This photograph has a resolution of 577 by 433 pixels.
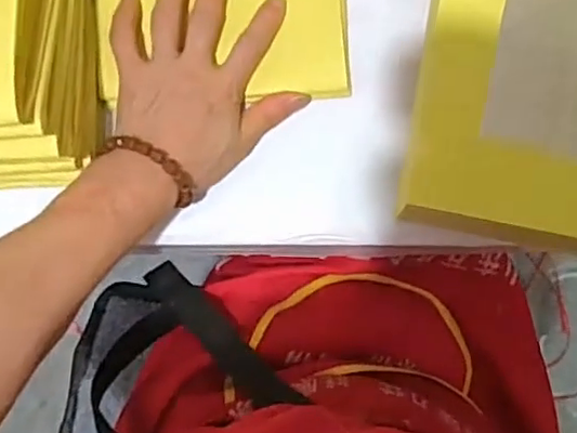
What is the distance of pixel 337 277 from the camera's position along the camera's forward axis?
1.680ft

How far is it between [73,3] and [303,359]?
0.284 meters

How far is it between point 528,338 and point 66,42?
16.89 inches

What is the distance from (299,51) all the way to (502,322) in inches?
11.61

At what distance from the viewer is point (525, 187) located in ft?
1.155

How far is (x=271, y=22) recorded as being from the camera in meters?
0.430

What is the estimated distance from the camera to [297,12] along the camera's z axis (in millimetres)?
441

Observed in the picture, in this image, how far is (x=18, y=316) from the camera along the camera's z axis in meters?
0.337

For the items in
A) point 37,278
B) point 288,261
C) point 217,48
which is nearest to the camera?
point 37,278

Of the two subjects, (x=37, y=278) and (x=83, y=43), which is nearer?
(x=37, y=278)

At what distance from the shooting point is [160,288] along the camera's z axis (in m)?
0.521

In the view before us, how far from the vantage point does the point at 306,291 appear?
508mm

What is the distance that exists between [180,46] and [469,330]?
1.094 ft

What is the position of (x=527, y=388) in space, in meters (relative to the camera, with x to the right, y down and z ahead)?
(0.209, 0.150, 0.533)

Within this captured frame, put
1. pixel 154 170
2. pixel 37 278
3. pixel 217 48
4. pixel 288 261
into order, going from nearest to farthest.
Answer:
pixel 37 278
pixel 154 170
pixel 217 48
pixel 288 261

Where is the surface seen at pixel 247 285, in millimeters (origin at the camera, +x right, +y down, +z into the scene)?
(-30, 55, 523)

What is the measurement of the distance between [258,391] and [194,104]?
200mm

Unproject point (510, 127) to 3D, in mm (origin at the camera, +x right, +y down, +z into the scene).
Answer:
(127, -51, 352)

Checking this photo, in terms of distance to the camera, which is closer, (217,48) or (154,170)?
(154,170)

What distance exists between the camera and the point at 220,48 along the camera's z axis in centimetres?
43.3

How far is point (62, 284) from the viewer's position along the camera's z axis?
0.351 m

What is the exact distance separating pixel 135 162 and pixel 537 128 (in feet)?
0.768

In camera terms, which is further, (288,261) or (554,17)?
(288,261)
